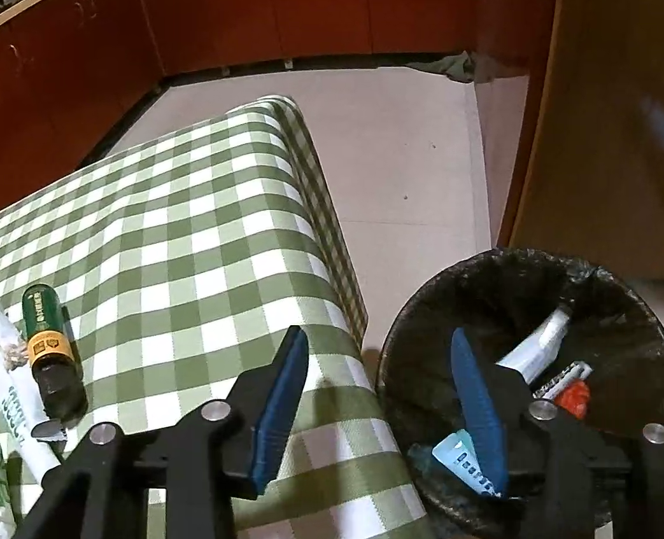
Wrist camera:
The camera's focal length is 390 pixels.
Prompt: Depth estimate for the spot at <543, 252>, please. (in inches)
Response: 11.3 inches, roughly.

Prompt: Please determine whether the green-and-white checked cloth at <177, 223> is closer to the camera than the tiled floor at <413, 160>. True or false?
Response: True

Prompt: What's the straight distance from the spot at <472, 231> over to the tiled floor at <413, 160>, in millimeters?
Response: Roughly 322 millimeters.

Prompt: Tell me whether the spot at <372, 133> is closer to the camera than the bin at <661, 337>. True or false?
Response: False

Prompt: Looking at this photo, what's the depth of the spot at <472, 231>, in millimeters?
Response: The spot at <472, 231> sits about 900 millimeters away.

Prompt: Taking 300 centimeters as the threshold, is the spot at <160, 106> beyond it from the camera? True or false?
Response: False

